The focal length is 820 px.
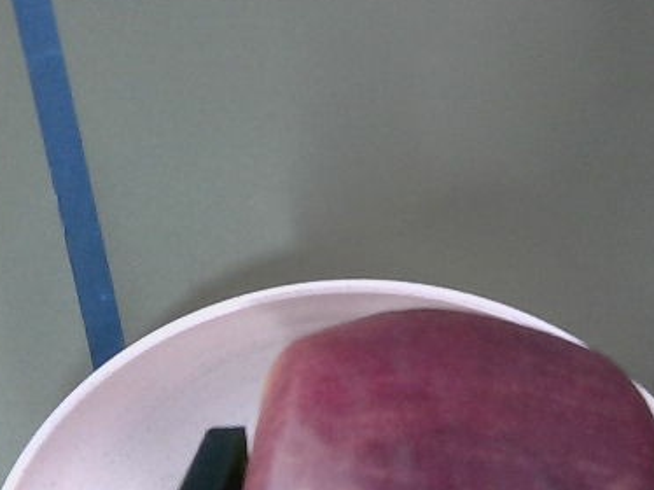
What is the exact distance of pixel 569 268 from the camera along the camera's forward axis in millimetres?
214

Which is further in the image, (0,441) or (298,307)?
(0,441)

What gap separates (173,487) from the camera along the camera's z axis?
221 millimetres

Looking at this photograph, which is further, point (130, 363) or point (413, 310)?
point (130, 363)

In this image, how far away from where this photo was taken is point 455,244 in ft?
0.705

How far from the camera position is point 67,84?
21.6 centimetres

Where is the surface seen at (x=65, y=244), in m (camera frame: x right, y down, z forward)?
(-0.069, 0.000, 0.222)

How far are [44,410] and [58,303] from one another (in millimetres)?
31

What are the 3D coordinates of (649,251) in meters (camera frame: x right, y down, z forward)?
(0.085, 0.002, 0.212)

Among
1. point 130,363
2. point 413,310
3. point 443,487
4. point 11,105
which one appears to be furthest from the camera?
point 11,105

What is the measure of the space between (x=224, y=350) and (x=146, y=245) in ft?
0.127

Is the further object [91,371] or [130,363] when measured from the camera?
[91,371]

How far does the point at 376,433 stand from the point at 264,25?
12.8 cm

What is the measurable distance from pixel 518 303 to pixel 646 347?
1.45 inches

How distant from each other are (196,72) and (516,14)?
8.2 centimetres

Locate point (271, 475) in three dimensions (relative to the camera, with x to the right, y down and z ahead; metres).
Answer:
(-0.008, 0.033, 0.119)

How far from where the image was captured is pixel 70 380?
228mm

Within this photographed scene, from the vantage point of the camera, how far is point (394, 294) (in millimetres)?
192

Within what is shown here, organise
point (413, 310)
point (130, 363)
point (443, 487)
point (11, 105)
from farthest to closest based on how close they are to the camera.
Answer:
point (11, 105) > point (130, 363) > point (413, 310) > point (443, 487)

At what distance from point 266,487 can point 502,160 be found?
12.1 centimetres

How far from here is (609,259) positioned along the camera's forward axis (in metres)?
0.213

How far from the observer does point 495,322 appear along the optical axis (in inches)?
5.51

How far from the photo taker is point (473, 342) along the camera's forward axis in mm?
131
